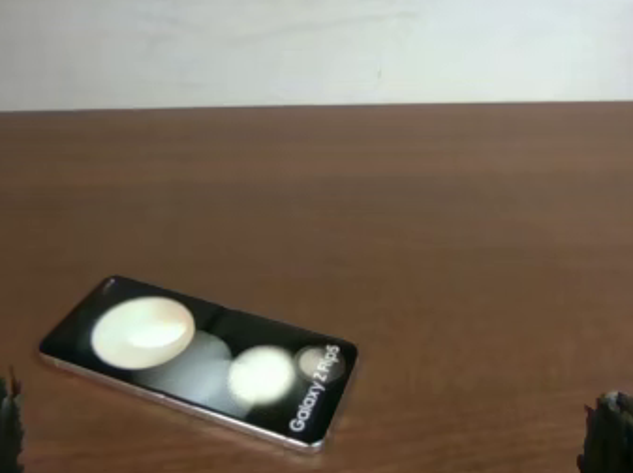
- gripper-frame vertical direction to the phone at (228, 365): down
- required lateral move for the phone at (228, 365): left
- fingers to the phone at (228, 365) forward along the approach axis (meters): 0.18
